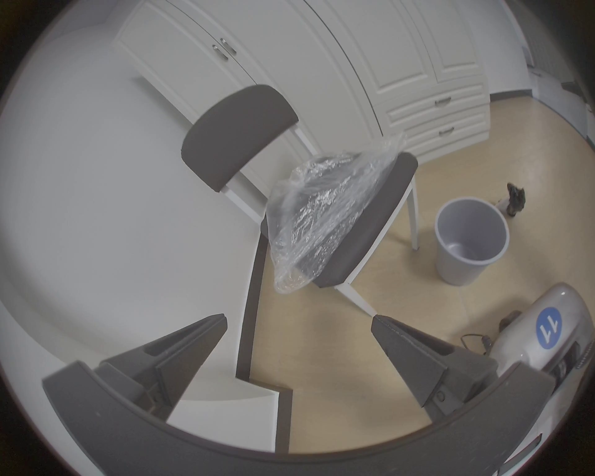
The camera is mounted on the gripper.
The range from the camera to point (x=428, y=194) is 67 cm.
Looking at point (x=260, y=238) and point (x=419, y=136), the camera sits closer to point (x=419, y=136).
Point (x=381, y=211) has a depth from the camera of 28 cm.
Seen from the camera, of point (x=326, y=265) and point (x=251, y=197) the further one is point (x=251, y=197).
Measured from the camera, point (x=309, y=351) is 61 cm away.
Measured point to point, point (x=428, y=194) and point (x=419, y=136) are 34 cm apart.
